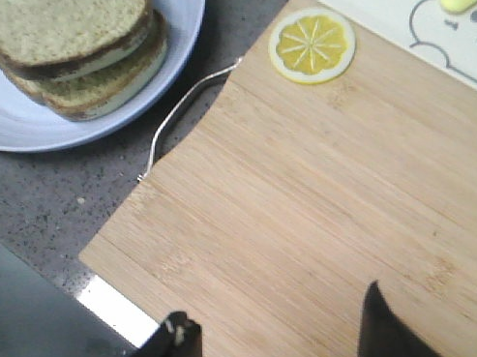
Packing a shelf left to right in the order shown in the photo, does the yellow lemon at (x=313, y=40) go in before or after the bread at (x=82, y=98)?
after

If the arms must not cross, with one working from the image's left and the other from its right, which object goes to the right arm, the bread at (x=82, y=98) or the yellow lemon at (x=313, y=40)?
the yellow lemon

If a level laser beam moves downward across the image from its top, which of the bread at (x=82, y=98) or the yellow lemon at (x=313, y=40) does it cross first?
the yellow lemon

